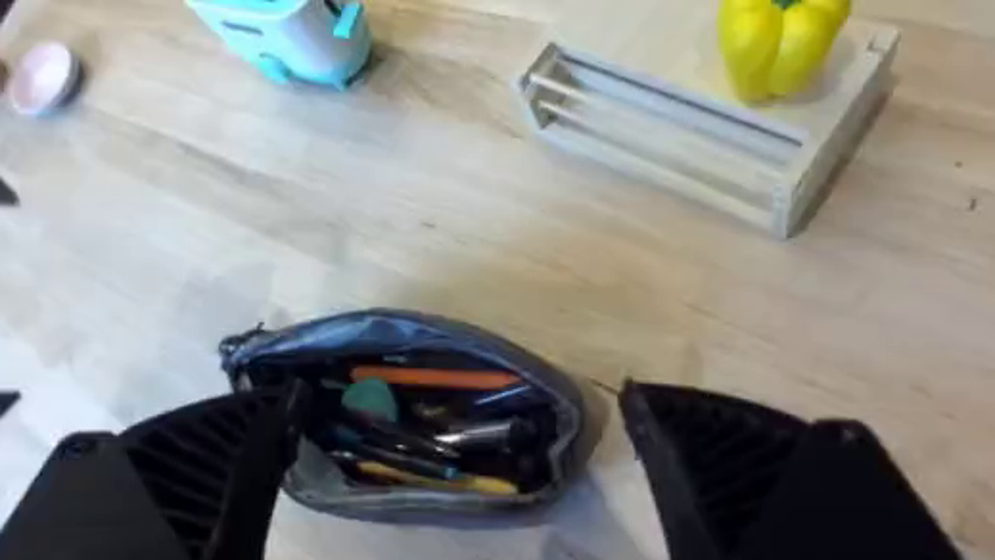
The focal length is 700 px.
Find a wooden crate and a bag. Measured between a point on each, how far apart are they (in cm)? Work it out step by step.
Wooden crate: at (629, 98), depth ~ 44.1 cm
Bag: at (326, 351), depth ~ 40.8 cm
Offset across the image ~ 24.3 cm
Depth offset = 44.1 - 40.8 = 3.3 cm
Distance = sqrt(offset across the image**2 + depth offset**2) = sqrt(24.3**2 + 3.3**2) = 24.5 cm
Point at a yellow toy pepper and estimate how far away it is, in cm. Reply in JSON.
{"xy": [775, 31], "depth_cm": 33.3}
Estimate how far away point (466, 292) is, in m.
0.477
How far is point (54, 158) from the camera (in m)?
0.693
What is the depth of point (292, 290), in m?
0.534
